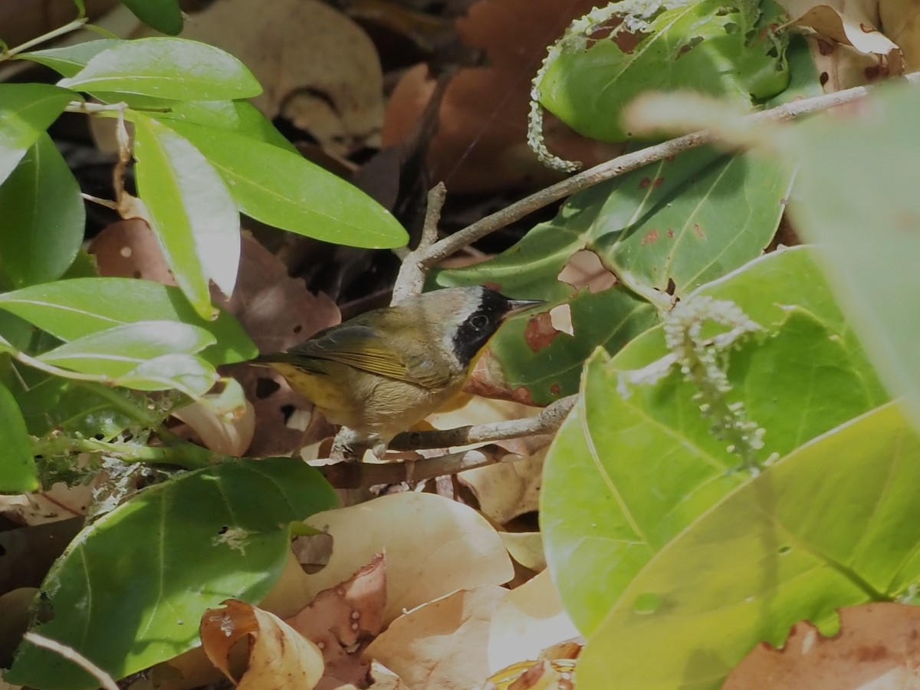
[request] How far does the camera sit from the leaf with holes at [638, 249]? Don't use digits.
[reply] Forty-nine centimetres
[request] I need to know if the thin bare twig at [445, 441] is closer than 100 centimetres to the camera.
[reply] Yes
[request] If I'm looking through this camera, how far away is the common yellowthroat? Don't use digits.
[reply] Fifty-nine centimetres
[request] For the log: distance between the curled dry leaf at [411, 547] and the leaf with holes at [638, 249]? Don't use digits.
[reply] Fourteen centimetres
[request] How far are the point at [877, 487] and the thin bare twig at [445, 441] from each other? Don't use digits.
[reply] Nineteen centimetres
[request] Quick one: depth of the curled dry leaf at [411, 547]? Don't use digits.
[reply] Forty-three centimetres
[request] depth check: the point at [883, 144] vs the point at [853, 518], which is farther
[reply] The point at [853, 518]
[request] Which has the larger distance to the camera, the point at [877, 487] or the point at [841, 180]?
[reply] The point at [877, 487]
